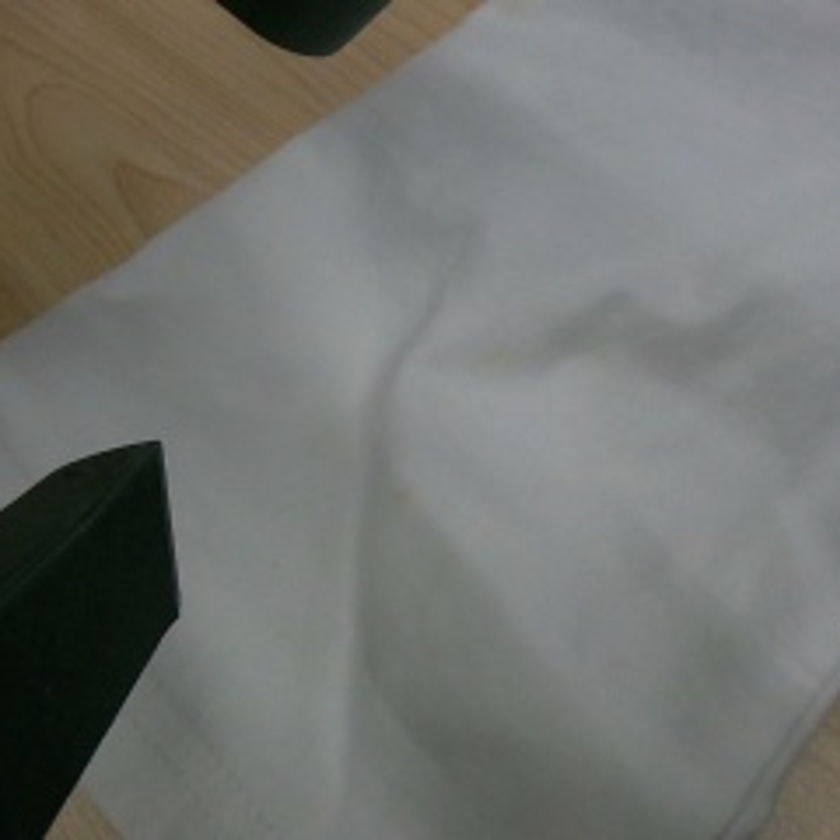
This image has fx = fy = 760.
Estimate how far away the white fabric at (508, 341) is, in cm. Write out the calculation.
Physical size ~ 16.3 cm
Edges: (349, 108), (790, 756)
Apparent size = sqrt((790 - 349)**2 + (756 - 108)**2) = 784 px
Distance from the camera = focal length * physical size / apparent size = 760 * 16.3 / 784 = 15.8 cm
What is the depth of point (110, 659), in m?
0.068
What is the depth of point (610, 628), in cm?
13.4
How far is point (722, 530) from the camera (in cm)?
14.0
